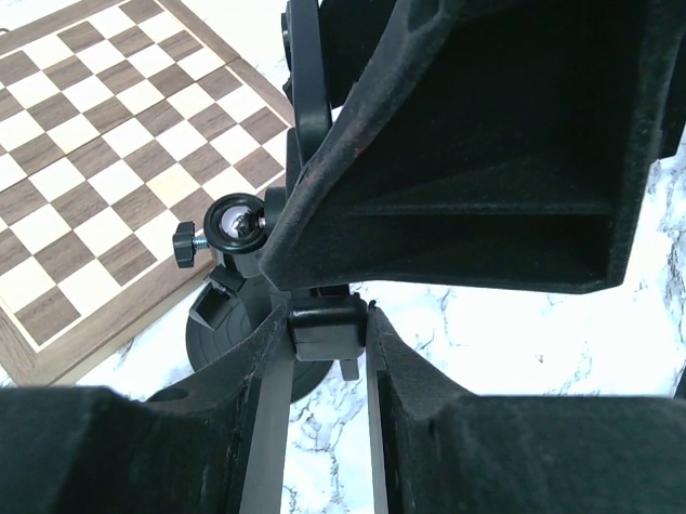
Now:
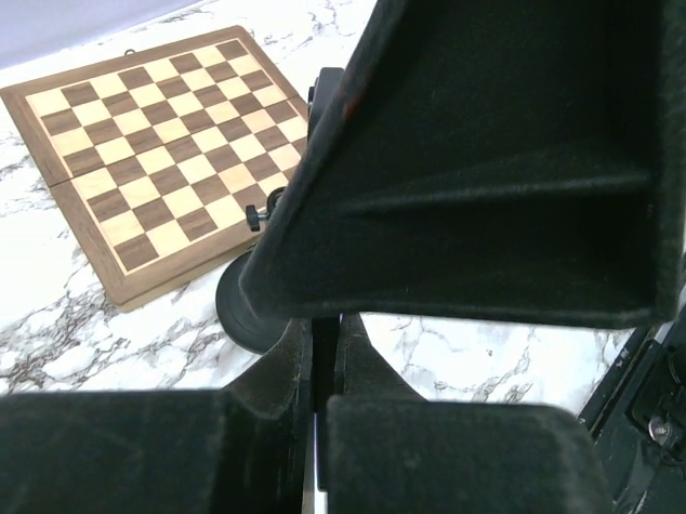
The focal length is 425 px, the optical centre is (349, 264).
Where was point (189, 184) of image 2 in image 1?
[109, 205]
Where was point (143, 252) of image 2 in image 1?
[58, 314]
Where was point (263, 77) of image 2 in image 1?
[189, 39]
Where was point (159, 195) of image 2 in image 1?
[69, 228]
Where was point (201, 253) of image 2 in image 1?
[140, 299]
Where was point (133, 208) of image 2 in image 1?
[35, 253]
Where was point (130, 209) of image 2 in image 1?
[30, 255]
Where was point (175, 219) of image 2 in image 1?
[96, 257]
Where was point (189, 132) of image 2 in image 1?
[99, 132]
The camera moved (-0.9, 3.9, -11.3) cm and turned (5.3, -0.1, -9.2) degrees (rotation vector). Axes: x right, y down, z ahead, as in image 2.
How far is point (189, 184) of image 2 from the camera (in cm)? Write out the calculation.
Same point in image 1: (109, 205)
Lens distortion: small
Corrected for the turn = (109, 205) rotated by (-5.3, 0.1, 9.2) degrees = (122, 208)
Parallax in x = 122 - 189 = -67 px
Pixels from centre = 122 - 349 = -227 px
Depth = (focal length * move right - pixels from centre * move ahead) / parallax = (425 * (-0.9) - (-227) * (-11.3)) / (-67) = (-382.5 - 2565.1) / (-67) = -2947.6 / (-67) = 44.0 cm
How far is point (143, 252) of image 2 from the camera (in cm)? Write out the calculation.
Same point in image 1: (58, 314)
Lens distortion: small
Corrected for the turn = (58, 314) rotated by (-5.3, 0.1, 9.2) degrees = (49, 306)
Parallax in x = 49 - 143 = -94 px
Pixels from centre = 49 - 349 = -300 px
Depth = (focal length * move right - pixels from centre * move ahead) / parallax = (425 * (-0.9) - (-300) * (-11.3)) / (-94) = (-382.5 - 3390) / (-94) = -3772.5 / (-94) = 40.1 cm
